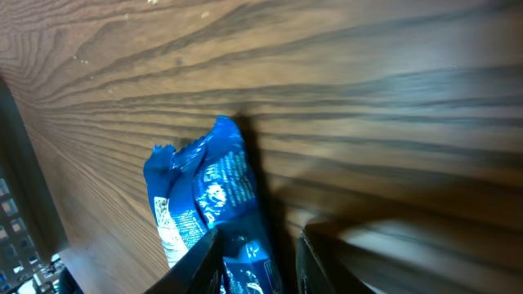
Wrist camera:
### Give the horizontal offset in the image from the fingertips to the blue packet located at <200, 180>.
0.8 in to the left or so.

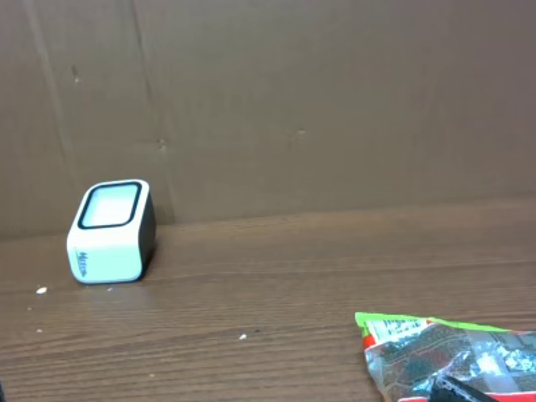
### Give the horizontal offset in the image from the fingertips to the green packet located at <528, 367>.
7.3 in to the right or so.

